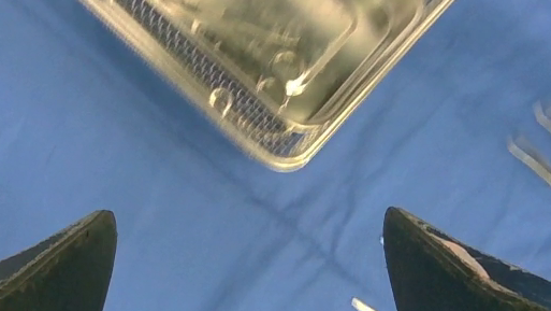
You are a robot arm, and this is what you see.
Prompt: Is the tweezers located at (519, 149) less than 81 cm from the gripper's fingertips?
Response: Yes

